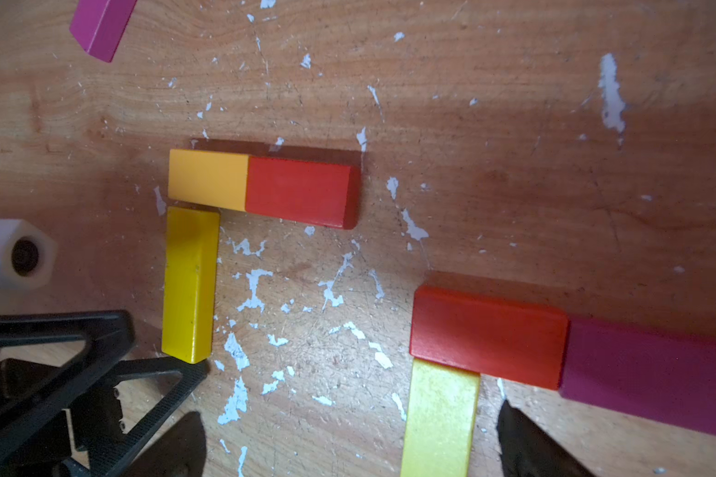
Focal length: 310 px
Straight-line distance, gripper fingertips to the red block at (300, 191)? Measure in meters. No need to be exact. Leave out the unit.

0.10

Straight-line distance, gripper fingertips to the yellow block at (189, 283)? Measure in meters. No need to be exact. Leave out the unit.

0.15

Straight-line distance, gripper fingertips to the orange block at (208, 178)? Measure in meters. No need to be exact. Leave out the unit.

0.15

